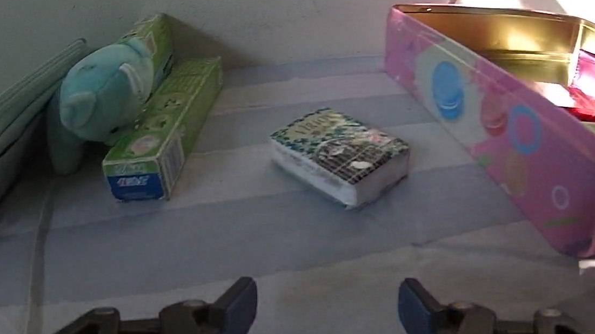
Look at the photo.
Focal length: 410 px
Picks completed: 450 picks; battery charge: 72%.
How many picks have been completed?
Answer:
450 picks have been completed.
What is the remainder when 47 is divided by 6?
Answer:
The remainder is 5, since 6 times 7 is 42.
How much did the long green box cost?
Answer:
Can't tell from the photo.
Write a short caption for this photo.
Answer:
Gripper facing items on striped fabric
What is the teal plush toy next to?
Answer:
The long green boxes
